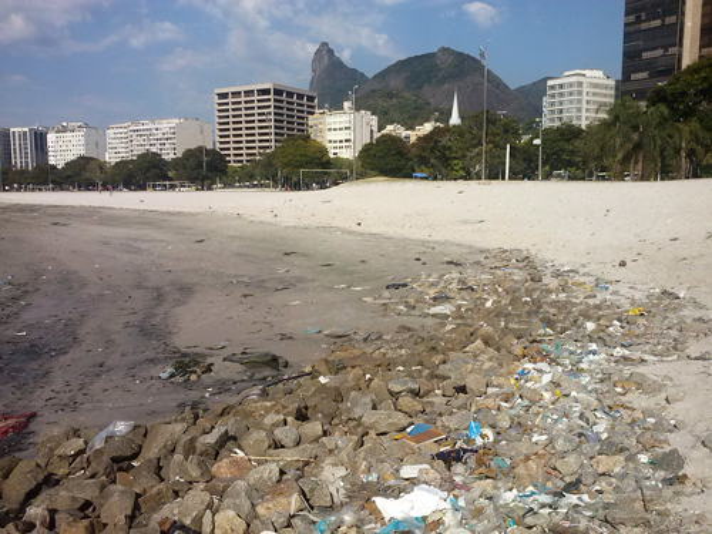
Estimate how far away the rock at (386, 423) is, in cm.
398.0
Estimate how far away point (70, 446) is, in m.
3.885
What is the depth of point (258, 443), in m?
3.752
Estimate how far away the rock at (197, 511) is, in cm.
305.5
